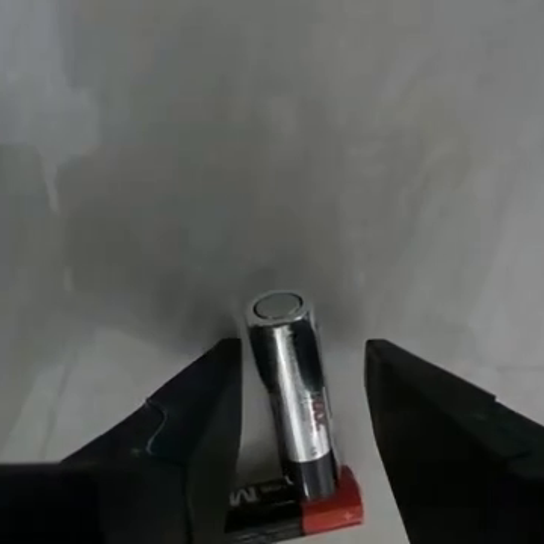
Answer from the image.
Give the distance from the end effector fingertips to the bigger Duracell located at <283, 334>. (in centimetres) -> 1.4 cm
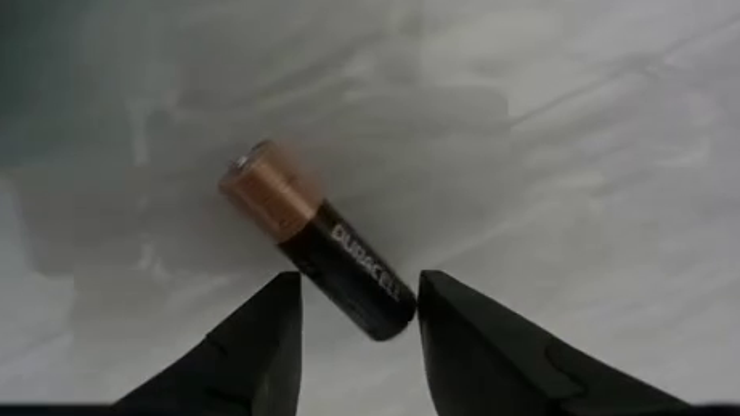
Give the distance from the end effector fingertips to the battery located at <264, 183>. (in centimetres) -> 3.4 cm
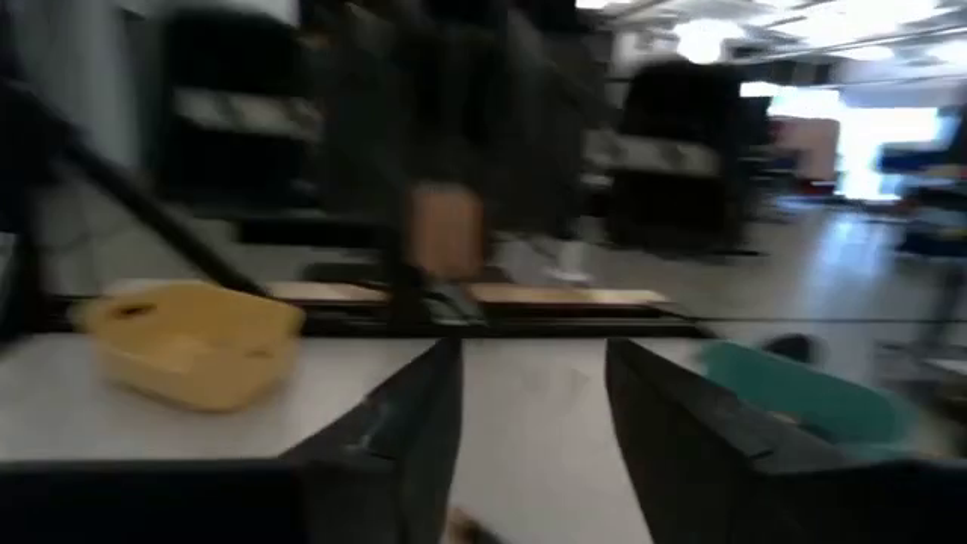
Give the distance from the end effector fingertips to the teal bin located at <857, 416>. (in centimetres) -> 42.3 cm
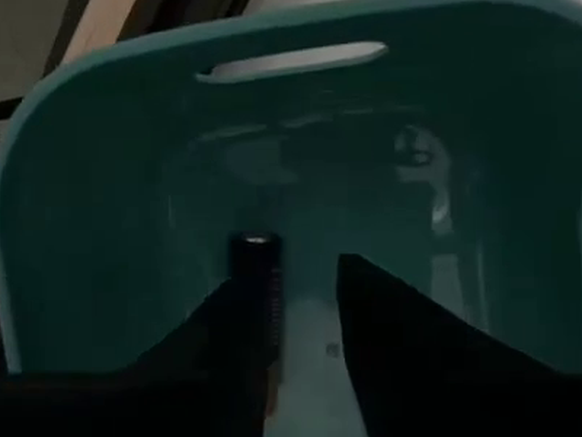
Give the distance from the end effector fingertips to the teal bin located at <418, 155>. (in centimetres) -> 4.1 cm
